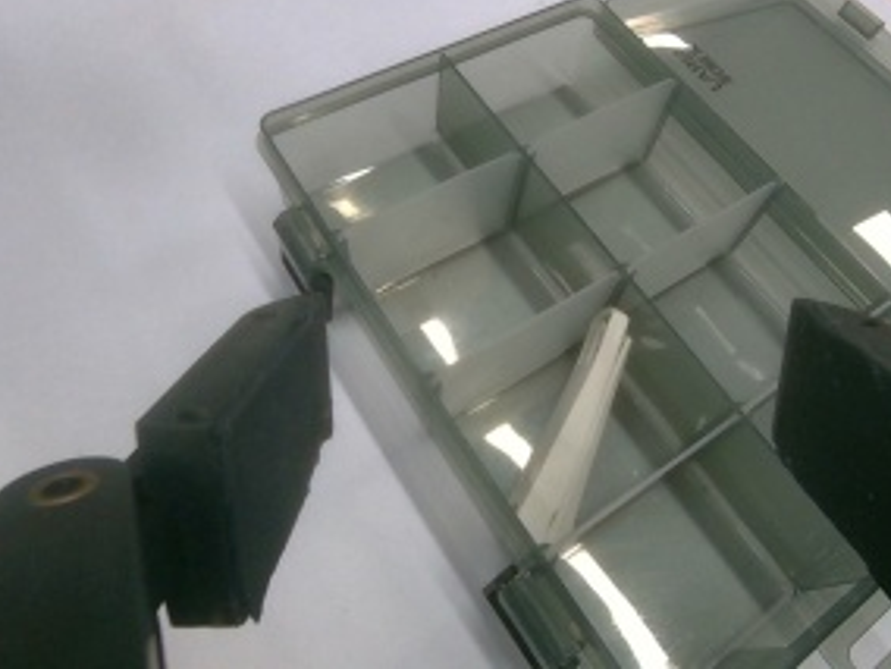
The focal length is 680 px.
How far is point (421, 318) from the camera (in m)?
0.219
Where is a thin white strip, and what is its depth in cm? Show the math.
Pixel: (591, 381)
Opposite edges: (549, 417), (600, 433)
Span in pixels = √((600 - 549)² + (433 - 417)²) = 53 px
Physical span ≈ 1.4 cm
Depth = focal length × physical span / span in pixels = 680 × 1.4 / 53 = 18.0 cm
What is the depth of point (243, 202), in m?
0.233
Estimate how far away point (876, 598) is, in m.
0.158
